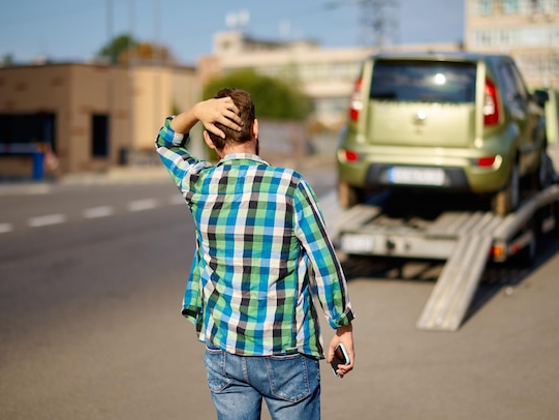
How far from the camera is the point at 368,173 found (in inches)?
398

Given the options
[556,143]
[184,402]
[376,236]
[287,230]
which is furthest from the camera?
[556,143]

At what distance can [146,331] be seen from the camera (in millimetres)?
7879

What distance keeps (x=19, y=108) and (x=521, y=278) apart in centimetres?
4115

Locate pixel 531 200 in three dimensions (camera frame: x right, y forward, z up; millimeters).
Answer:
(2969, 10910, 116)

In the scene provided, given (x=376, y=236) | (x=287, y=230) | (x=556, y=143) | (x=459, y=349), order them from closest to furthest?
(x=287, y=230)
(x=459, y=349)
(x=376, y=236)
(x=556, y=143)

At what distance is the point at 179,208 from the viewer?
802 inches

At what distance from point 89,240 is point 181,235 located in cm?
158

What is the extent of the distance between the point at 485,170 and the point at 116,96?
1609 inches

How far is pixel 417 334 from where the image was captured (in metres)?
7.65

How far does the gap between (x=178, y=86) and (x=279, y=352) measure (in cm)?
5367

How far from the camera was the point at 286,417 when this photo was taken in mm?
3087

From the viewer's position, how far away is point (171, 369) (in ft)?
21.5

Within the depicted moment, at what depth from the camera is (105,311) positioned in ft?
28.7

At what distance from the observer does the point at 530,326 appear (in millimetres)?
7967

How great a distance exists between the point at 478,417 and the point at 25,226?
487 inches

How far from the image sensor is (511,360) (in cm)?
676

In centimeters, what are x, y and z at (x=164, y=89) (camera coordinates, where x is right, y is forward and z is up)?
(-659, 5359, 692)

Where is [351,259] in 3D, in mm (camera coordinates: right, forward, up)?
(905, 11627, -614)

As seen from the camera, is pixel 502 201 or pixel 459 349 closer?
pixel 459 349

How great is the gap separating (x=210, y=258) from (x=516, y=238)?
7.46 m

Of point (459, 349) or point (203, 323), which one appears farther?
point (459, 349)

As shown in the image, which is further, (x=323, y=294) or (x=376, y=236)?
(x=376, y=236)
